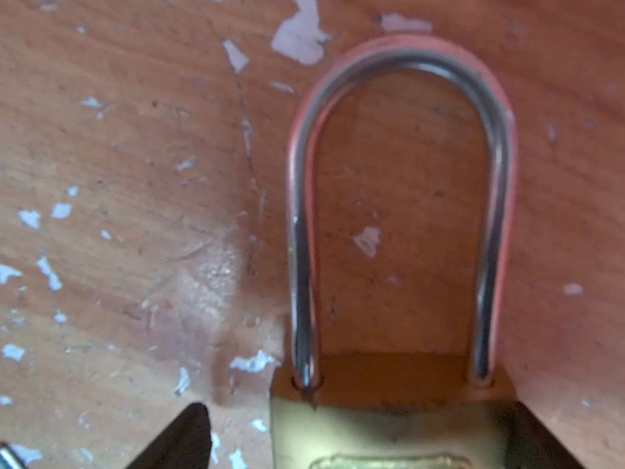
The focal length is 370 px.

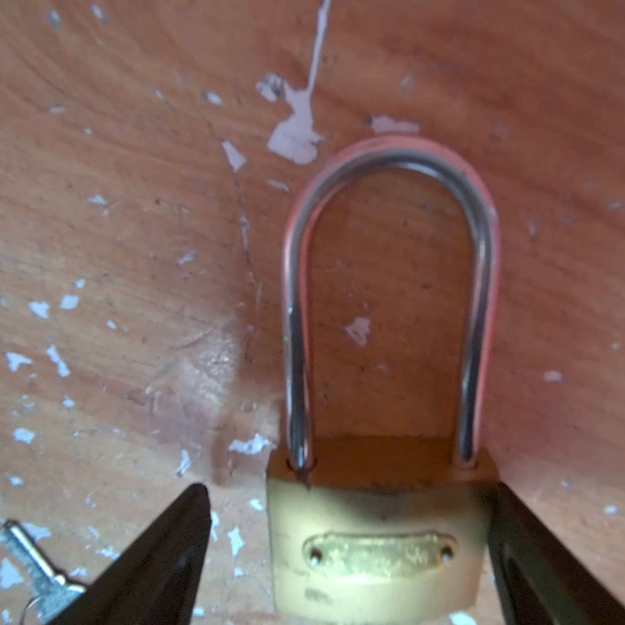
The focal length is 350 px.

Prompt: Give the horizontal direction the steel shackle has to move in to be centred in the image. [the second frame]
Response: Left.

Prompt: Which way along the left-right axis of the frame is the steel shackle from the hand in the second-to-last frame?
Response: Right.

